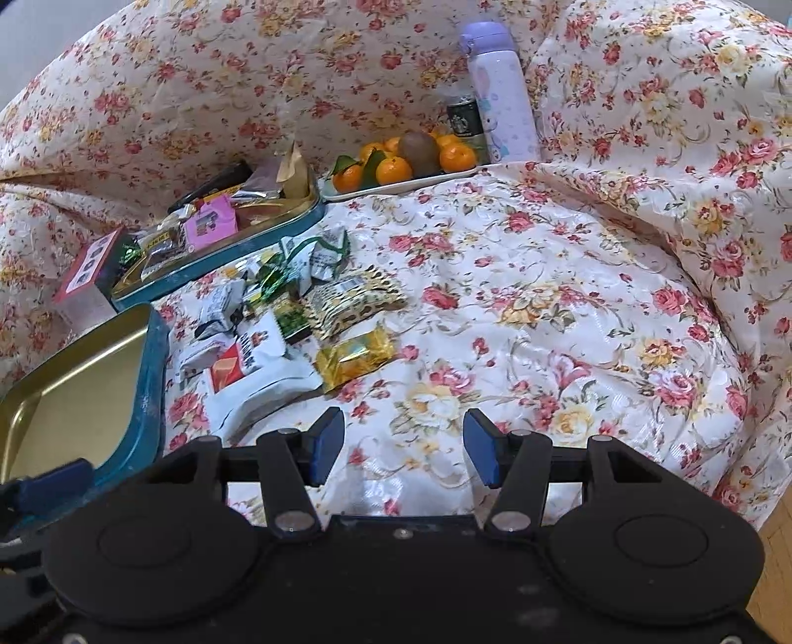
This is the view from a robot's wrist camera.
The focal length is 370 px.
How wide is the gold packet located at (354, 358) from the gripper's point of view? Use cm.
2.5cm
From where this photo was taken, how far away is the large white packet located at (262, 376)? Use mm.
222mm
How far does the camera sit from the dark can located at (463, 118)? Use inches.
16.5in
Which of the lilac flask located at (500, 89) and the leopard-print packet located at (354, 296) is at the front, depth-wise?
The leopard-print packet
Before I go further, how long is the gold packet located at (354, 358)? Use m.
0.051m
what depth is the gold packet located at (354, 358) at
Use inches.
8.9in
